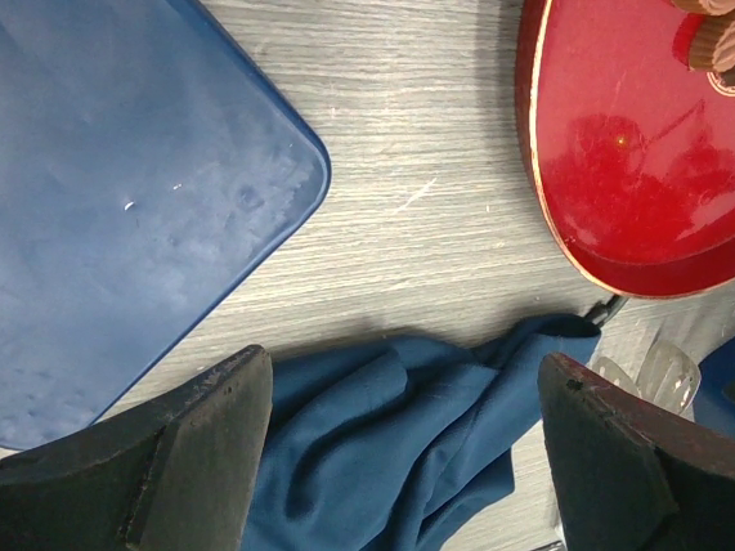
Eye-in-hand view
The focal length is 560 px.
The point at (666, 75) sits 0.267m from the camera.
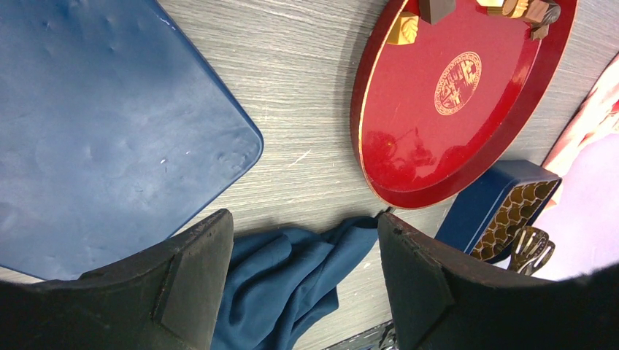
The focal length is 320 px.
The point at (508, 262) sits 0.609m from the camera.
